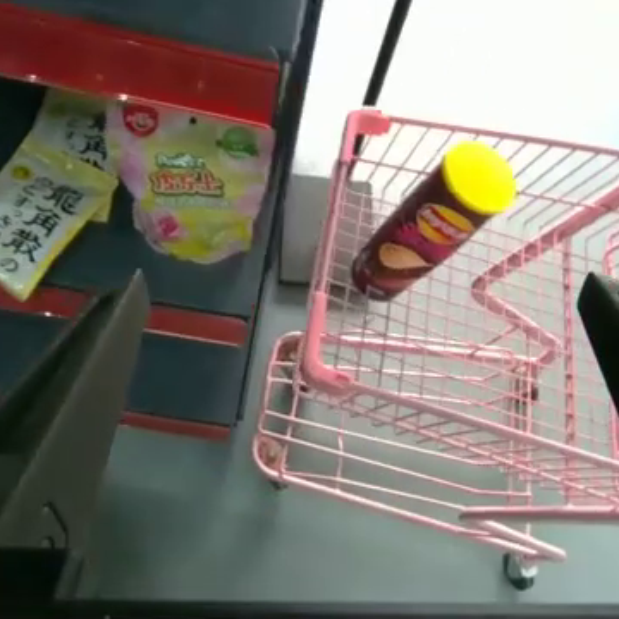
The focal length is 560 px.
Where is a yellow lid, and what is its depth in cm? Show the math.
Position in the image: (478, 174)
Endpoints: (451, 148), (508, 205)
Size in the image = sqrt((508 - 451)**2 + (205 - 148)**2) = 81 px
Actual size ~ 6.7 cm
Depth = focal length * actual size / size in the image = 560 * 6.7 / 81 = 46.3 cm
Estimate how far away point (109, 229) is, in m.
0.719
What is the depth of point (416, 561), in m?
1.113
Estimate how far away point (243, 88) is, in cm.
32.8
